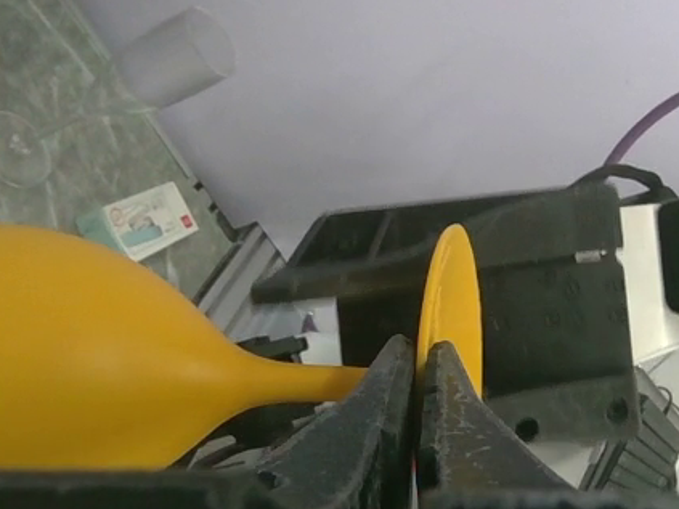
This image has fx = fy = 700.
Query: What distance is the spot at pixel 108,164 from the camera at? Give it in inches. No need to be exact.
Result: around 28 in
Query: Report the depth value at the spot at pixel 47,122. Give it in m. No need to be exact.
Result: around 0.66 m
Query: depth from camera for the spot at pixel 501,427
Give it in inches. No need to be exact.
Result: around 4 in
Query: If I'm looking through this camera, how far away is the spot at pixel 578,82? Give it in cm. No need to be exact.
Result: around 69 cm
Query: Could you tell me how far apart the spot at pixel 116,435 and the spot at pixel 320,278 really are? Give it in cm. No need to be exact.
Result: around 6 cm
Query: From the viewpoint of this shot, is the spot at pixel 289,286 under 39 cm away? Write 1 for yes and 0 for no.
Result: 1
